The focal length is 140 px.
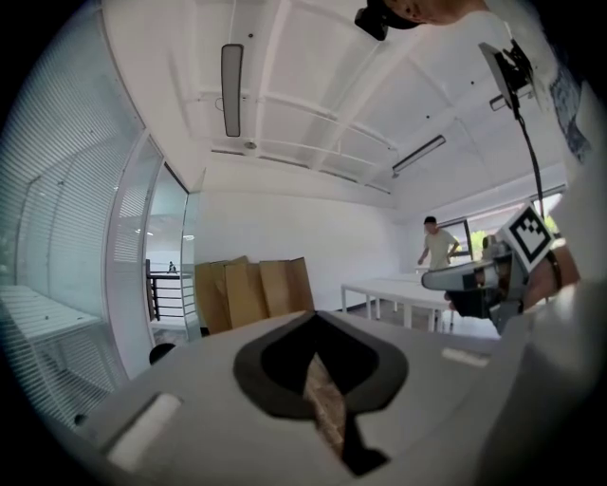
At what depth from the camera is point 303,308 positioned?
6.927ft

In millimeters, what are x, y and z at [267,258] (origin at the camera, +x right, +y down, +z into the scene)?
(-628, 282, 2237)

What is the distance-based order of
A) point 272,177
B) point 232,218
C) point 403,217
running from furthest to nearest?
point 403,217
point 272,177
point 232,218

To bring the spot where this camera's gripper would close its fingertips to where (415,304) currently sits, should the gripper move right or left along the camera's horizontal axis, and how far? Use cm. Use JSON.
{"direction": "right", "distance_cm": 81.0}

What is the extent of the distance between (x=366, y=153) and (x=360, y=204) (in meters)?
1.169

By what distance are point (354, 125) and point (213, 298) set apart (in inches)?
135.06

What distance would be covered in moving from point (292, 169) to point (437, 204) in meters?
3.486

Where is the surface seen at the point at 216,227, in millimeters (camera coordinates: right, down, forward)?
(-1429, -219, 2037)

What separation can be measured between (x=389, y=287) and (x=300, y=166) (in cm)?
282.8

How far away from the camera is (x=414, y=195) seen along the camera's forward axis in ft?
10.413

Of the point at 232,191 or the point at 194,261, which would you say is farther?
the point at 232,191

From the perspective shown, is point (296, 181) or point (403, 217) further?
point (403, 217)

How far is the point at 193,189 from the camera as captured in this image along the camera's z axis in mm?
1779

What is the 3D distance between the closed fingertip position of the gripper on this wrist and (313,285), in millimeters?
2416

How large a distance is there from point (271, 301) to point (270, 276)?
342 millimetres

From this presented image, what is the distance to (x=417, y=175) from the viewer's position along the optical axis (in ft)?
9.838

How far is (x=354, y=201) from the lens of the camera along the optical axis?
329.8 cm

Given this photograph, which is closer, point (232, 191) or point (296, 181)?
point (232, 191)

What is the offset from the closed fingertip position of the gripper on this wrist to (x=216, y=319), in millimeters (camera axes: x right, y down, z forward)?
(-1223, 1001, 1483)

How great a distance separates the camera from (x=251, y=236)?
2215 millimetres

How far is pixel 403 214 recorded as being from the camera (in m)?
3.589

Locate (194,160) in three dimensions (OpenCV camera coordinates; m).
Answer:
(-1.746, -1.252, 1.712)

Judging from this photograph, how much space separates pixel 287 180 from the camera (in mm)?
2778

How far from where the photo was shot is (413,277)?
1.634m

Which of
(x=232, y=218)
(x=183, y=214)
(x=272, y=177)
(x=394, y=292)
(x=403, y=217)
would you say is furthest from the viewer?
(x=403, y=217)

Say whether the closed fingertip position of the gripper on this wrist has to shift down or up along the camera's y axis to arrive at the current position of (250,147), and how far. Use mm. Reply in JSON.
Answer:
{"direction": "up", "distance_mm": 1346}

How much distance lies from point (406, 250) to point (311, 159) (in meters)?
3.482
